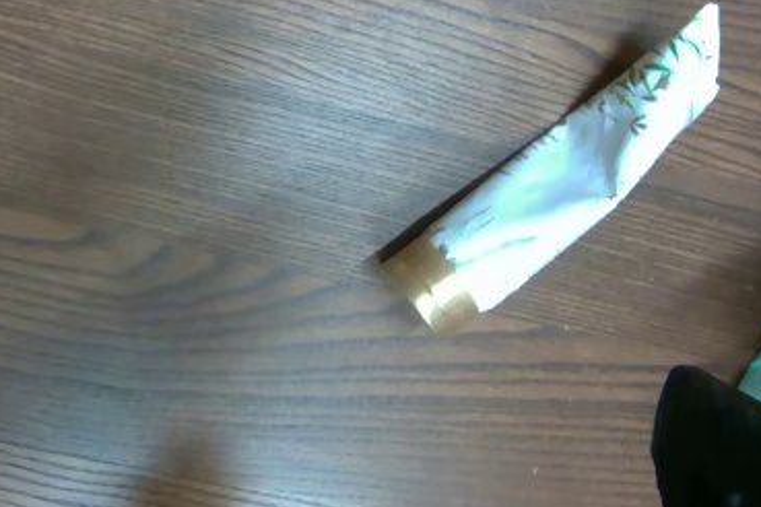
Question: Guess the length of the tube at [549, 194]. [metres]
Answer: About 0.201 metres

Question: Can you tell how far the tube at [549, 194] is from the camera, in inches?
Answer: About 13.3 inches

